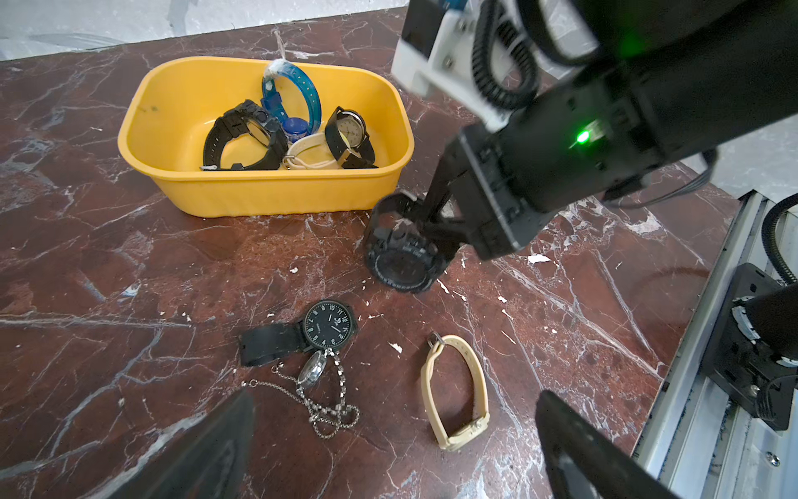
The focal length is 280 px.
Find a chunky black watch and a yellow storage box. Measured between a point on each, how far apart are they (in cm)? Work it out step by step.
Chunky black watch: pixel (247, 118), depth ≈ 28.9 cm
Yellow storage box: pixel (187, 92), depth ≈ 29.4 cm
Offset in the image plane ≈ 7.2 cm
Depth offset = 29.4 - 28.9 = 0.5 cm
Straight-line distance = sqrt(offset in the image plane^2 + depth offset^2) = sqrt(7.2^2 + 0.5^2) = 7.2 cm
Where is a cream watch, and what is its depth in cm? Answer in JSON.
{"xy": [464, 435], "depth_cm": 18.6}
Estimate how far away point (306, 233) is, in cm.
28.0
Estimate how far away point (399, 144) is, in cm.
31.0
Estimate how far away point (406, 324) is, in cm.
25.0
